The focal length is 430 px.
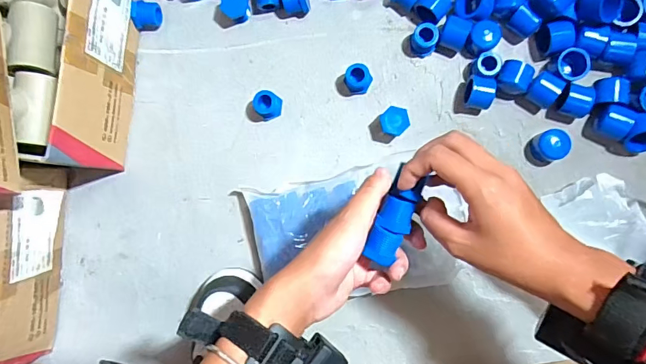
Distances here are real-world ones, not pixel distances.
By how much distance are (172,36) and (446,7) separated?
30.8cm

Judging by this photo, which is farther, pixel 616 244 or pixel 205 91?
pixel 205 91

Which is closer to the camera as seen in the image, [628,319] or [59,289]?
[628,319]

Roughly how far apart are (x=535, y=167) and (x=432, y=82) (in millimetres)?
139

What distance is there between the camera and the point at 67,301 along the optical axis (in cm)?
51.2

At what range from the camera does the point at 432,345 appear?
1.510 feet

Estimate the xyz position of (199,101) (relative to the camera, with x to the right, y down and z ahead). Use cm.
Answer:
(-14.1, -9.2, 49.7)

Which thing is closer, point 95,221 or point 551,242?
point 551,242

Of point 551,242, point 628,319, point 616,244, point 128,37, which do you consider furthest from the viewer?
point 128,37

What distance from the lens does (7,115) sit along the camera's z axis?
0.381 metres

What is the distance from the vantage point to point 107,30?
44.4 cm

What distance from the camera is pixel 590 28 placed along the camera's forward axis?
0.433 m

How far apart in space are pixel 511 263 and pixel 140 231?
1.314 ft

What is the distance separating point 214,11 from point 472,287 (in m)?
0.421

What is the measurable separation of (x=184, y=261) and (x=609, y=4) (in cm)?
51.2

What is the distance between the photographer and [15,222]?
427mm

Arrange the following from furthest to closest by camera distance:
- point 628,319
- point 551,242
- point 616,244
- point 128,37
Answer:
point 128,37
point 616,244
point 551,242
point 628,319

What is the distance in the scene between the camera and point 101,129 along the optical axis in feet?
1.483

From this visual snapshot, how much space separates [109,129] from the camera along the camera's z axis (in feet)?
1.533

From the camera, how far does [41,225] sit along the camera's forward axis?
0.469 meters

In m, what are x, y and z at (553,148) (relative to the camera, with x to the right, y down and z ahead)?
(0.232, -0.034, 0.436)

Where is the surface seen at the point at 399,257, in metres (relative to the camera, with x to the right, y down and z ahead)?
(0.062, 0.061, 0.348)

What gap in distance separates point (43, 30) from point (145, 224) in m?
0.225
